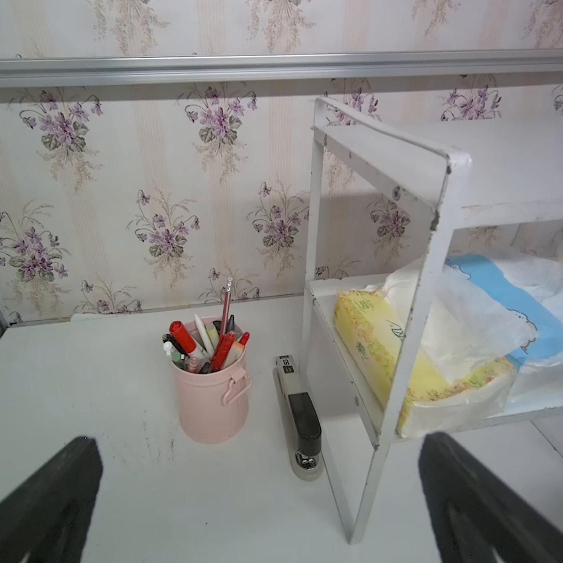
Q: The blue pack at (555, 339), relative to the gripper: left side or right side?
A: Right.
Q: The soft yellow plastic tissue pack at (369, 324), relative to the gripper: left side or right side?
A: Right.
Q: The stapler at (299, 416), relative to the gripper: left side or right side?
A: Right.
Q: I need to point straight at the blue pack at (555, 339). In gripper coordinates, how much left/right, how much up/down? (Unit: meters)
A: Right 0.223m / down 0.078m.
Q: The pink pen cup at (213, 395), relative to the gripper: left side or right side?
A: Left.
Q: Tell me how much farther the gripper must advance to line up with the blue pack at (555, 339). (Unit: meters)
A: Approx. 0.139m.
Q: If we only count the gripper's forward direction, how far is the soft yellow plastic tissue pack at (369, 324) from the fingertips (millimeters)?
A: Approx. 169mm.
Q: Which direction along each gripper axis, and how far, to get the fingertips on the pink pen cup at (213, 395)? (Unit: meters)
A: Left 0.055m / down 0.210m / forward 0.210m.
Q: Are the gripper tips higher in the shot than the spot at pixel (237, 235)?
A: No.
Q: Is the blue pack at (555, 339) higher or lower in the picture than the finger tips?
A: Higher.
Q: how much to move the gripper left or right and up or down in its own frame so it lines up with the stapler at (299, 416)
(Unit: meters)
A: Right 0.043m / down 0.237m.
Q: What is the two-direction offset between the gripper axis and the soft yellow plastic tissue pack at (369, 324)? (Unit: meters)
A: Right 0.091m / down 0.087m.
